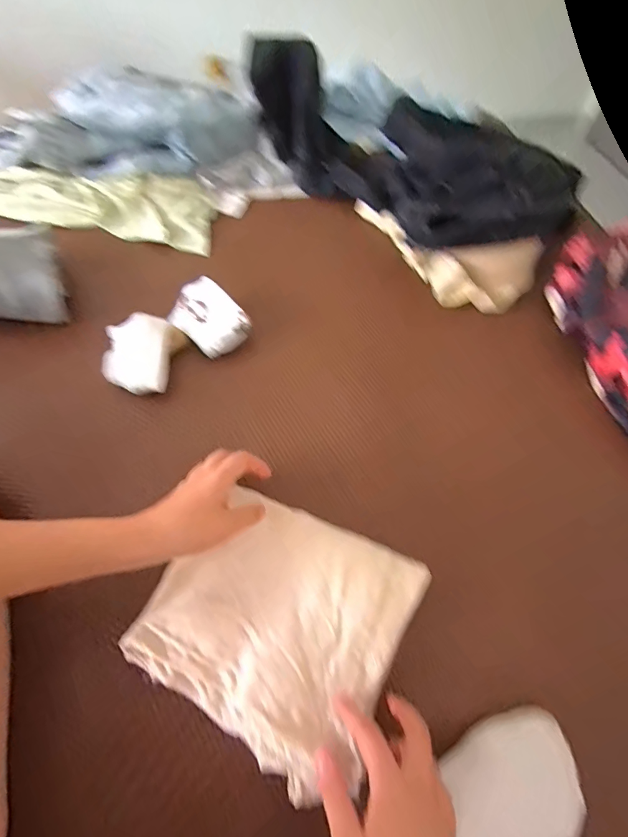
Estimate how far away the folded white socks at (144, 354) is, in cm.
49.6
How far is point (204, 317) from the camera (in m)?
0.508
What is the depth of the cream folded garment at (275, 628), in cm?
36.5
